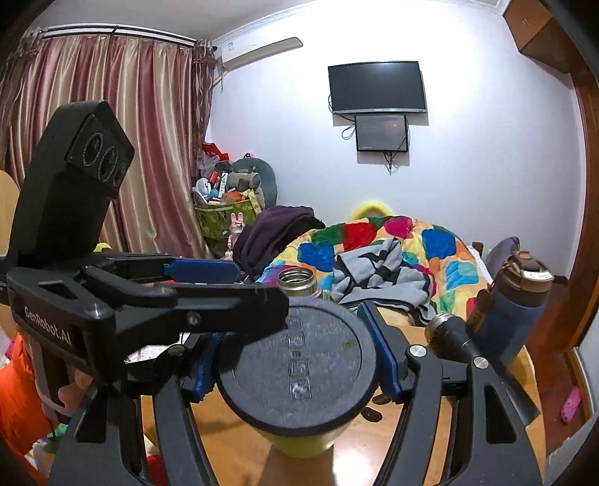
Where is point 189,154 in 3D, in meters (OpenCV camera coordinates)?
(-1.029, -0.937, 1.978)

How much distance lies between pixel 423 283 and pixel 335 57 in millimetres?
1912

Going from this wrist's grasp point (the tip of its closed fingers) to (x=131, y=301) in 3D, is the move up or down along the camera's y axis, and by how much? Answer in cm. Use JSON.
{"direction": "up", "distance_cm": 2.1}

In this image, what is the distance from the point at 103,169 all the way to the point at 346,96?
1.886 m

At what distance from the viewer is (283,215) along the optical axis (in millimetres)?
1059

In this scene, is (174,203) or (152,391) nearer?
(152,391)

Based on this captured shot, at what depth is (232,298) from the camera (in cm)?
8.0

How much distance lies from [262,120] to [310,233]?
1515 millimetres

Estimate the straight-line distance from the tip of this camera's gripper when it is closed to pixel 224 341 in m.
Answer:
0.054

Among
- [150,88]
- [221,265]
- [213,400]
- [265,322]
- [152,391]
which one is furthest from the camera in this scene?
[150,88]

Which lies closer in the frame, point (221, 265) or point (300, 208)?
point (221, 265)

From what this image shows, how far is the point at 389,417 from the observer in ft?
0.622

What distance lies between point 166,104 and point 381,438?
2.421 meters

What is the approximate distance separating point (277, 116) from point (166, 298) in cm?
217.1

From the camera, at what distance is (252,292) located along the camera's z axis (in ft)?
0.276

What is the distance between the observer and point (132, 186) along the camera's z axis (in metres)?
1.466

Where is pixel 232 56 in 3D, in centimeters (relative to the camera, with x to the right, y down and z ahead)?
(-61.7, -192.7, 164.9)

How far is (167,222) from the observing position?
1734mm

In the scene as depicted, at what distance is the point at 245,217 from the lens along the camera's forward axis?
1.802 metres

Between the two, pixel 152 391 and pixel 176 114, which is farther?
pixel 176 114

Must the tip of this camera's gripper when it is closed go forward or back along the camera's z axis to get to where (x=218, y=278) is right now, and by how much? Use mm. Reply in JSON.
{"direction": "forward", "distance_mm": 43}

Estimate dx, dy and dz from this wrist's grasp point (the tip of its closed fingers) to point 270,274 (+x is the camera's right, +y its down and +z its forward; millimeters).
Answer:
(-83, 53, 668)

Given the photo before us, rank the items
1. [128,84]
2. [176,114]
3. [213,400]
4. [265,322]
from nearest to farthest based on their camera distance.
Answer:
[265,322]
[213,400]
[128,84]
[176,114]

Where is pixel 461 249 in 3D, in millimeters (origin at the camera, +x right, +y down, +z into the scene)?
(654, 1, 732)

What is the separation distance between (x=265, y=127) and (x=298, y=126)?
34.6cm

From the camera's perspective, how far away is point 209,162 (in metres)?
2.094

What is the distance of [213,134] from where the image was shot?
2191 mm
